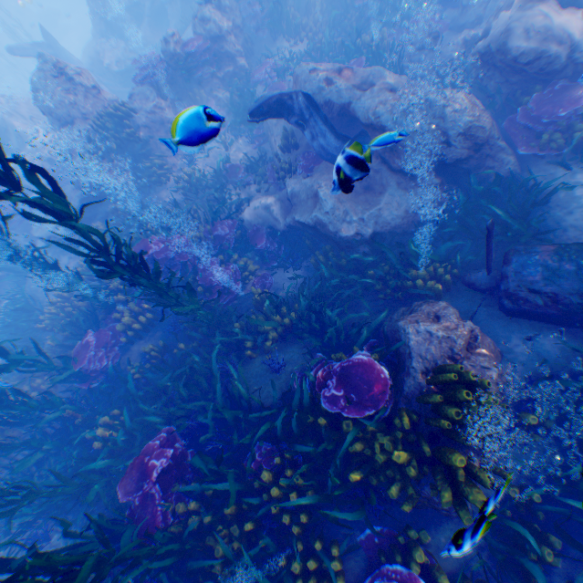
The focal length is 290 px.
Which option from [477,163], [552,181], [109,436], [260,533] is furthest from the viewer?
[477,163]

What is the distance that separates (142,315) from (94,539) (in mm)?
5352

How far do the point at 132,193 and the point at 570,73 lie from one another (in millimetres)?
13238

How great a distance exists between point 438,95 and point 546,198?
123 inches

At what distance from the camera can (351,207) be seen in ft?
24.9

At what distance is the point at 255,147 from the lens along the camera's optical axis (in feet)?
37.3

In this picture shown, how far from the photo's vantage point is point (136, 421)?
658 cm

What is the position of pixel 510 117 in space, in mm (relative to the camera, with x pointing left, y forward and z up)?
(-5492, 7326, 4373)

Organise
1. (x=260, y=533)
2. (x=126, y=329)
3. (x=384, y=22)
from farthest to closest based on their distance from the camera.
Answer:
(x=384, y=22)
(x=126, y=329)
(x=260, y=533)

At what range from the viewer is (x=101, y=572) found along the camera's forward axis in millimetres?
3359

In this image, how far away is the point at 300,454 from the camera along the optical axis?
190 inches

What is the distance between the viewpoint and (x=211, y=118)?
252 centimetres

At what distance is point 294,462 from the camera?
4.93 meters

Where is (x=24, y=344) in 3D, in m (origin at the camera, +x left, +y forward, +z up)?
(9.07, 9.89, -1.79)

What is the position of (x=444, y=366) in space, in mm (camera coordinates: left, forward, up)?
(-2189, 4178, -1069)

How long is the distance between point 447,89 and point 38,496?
11.2 metres

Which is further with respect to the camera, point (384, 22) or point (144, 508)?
point (384, 22)

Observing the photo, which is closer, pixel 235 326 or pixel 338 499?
pixel 338 499

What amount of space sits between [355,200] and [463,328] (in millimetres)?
4402

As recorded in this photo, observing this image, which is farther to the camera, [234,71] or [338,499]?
[234,71]

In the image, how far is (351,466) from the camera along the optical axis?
4.59 meters

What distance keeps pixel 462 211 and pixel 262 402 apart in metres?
6.17

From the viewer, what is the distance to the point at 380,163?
771cm
